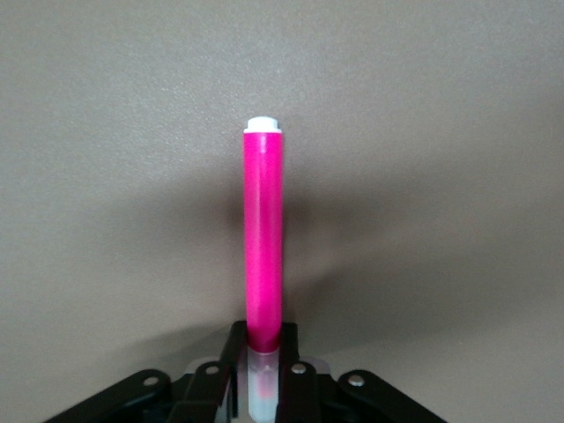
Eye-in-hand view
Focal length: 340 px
What's the depth of the smooth cylindrical pink marker seen at (263, 251) in this frame? Measure in cm. A rough figure will do. Use a full sentence. The smooth cylindrical pink marker seen at (263, 251) lies at roughly 13 cm from the camera.
Which is nearer to us in this shot, the spot at (193, 410) or the spot at (276, 113)? Use a full sentence. Of the spot at (193, 410) and the spot at (276, 113), the lower depth value goes to the spot at (193, 410).
Camera distance of the spot at (233, 329)? Measure in cm. A rough figure will do. Use a full sentence. From where the picture was taken, the spot at (233, 329) is about 15 cm away.
